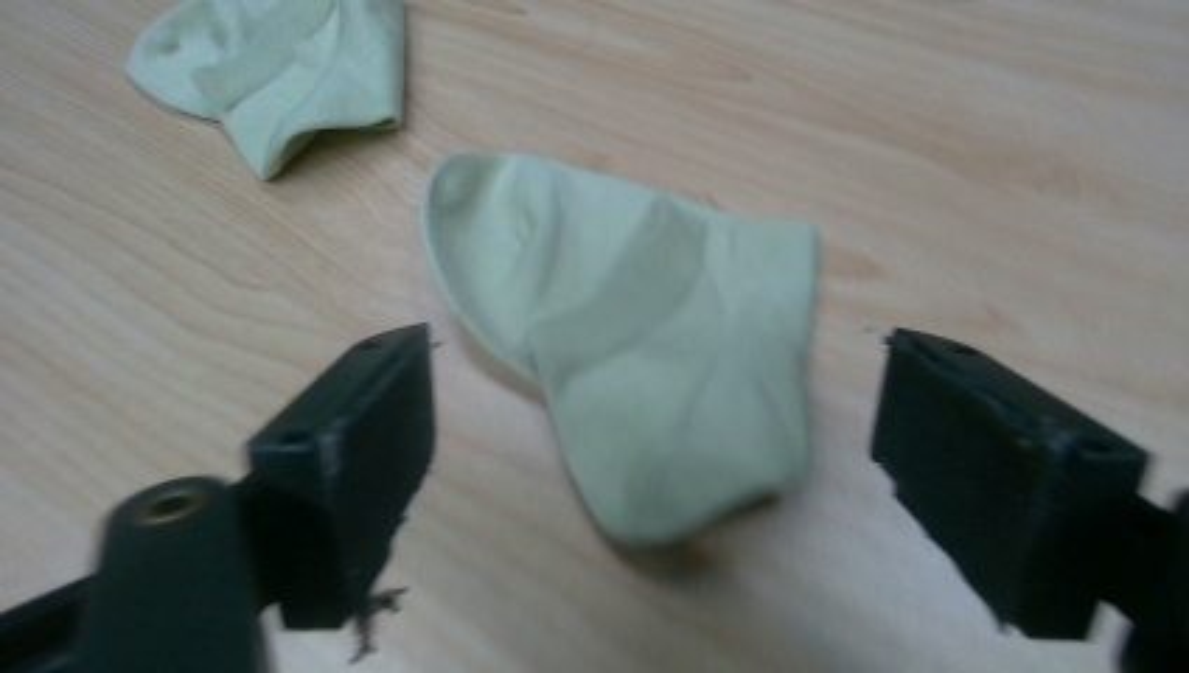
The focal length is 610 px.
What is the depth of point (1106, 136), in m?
0.20
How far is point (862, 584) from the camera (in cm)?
13.7
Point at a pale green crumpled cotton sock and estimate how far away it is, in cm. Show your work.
Position in the image: (646, 368)
Endpoints: (482, 346), (807, 355)
Span in the image = √((807 - 482)² + (355 - 346)²) = 325 px
Actual span ≈ 8.9 cm
Depth = focal length × actual span / span in the image = 610 × 8.9 / 325 = 16.7 cm
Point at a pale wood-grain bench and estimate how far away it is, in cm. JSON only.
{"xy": [985, 144], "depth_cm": 20.2}
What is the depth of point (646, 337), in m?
0.17
